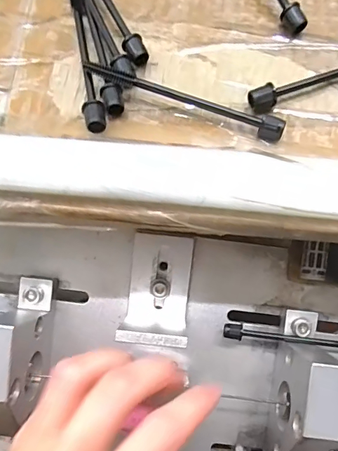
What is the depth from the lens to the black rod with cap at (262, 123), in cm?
19.6
